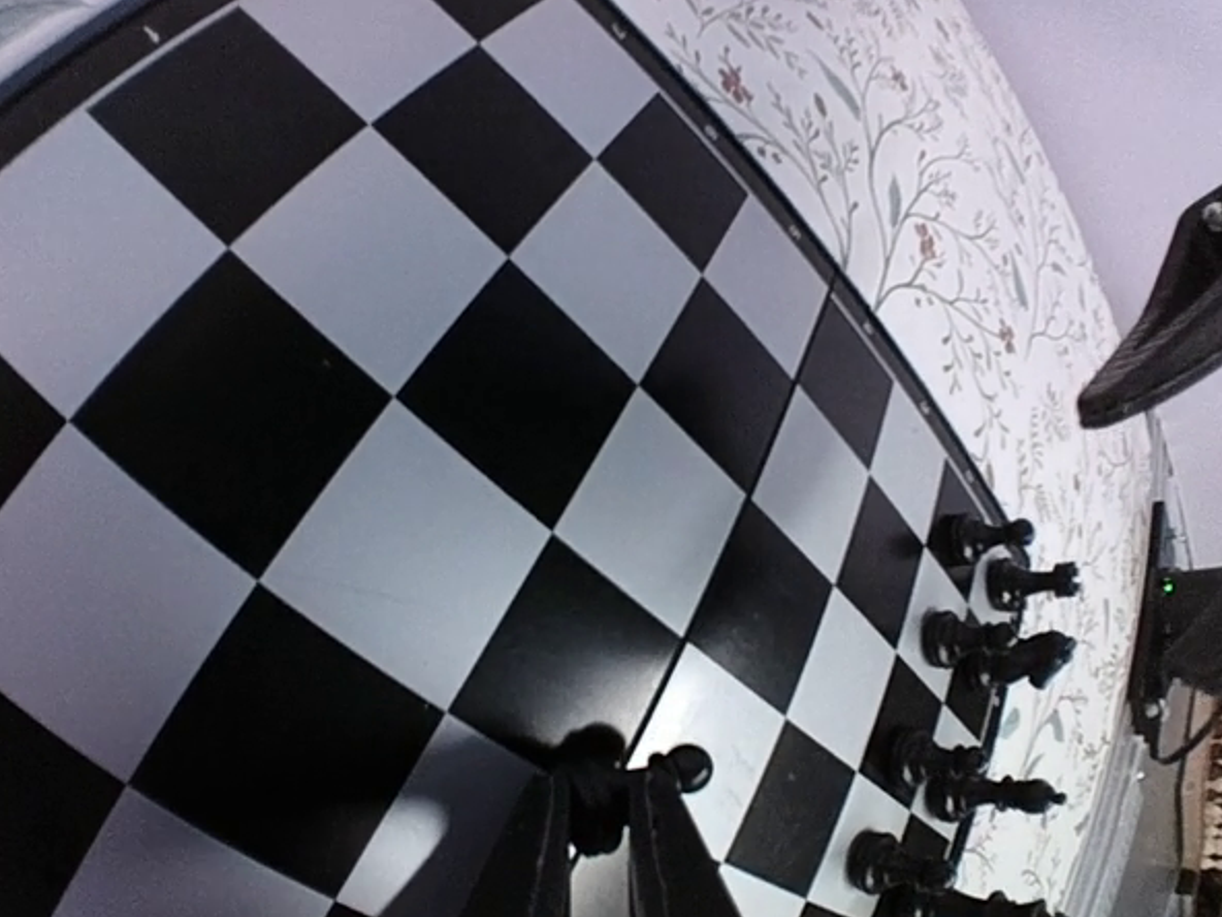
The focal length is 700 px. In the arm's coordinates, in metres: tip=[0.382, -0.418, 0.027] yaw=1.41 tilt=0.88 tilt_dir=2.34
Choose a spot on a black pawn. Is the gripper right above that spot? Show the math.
Black pawn: at (880, 864)
Where the gripper would land: (599, 802)
Offset right in the picture: about 0.081 m
Offset up in the picture: about -0.035 m
Picture right, in the arm's axes = (cos(yaw), sin(yaw)) = (cos(1.41), sin(1.41)) = (0.160, 0.987)
Picture up, in the arm's axes = (-sin(yaw), cos(yaw)) = (-0.987, 0.160)
Move = offset right * picture right + offset up * picture up = 0.081 * (0.160, 0.987) + (-0.035) * (-0.987, 0.160) = (0.048, 0.074) m
Goal = tip + move = (0.382, -0.418) + (0.048, 0.074) = (0.430, -0.344) m
Distance to move = sqrt(0.048^2 + 0.074^2) = 0.088 m
Lined up (within 0.02 m)? 0.088 >= 0.02, so no
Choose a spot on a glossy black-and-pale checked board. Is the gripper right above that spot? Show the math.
Glossy black-and-pale checked board: at (411, 424)
Where the gripper would land: (599, 802)
Offset right in the picture: about -0.026 m
Offset up in the picture: about 0.055 m
Picture right, in the arm's axes = (cos(yaw), sin(yaw)) = (cos(1.41), sin(1.41)) = (0.160, 0.987)
Picture up, in the arm's axes = (-sin(yaw), cos(yaw)) = (-0.987, 0.160)
Move = offset right * picture right + offset up * picture up = -0.026 * (0.160, 0.987) + 0.055 * (-0.987, 0.160) = (-0.058, -0.017) m
Goal = tip + move = (0.382, -0.418) + (-0.058, -0.017) = (0.324, -0.435) m
Distance to move = sqrt((-0.058)^2 + (-0.017)^2) = 0.060 m
Lined up (within 0.02 m)? 0.060 >= 0.02, so no
